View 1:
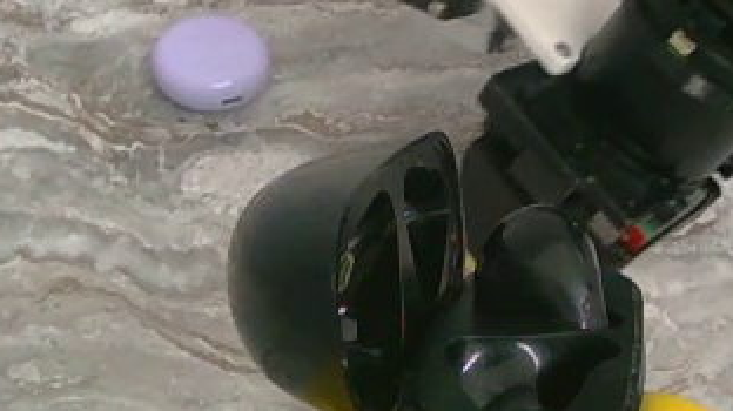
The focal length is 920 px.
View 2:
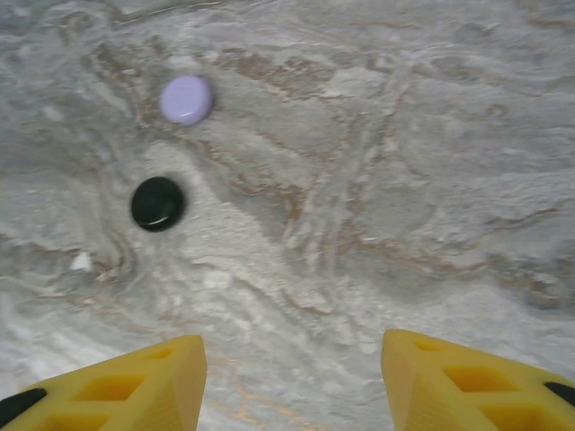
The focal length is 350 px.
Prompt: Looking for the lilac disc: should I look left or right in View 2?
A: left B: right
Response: A

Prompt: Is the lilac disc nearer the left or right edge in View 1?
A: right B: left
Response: B

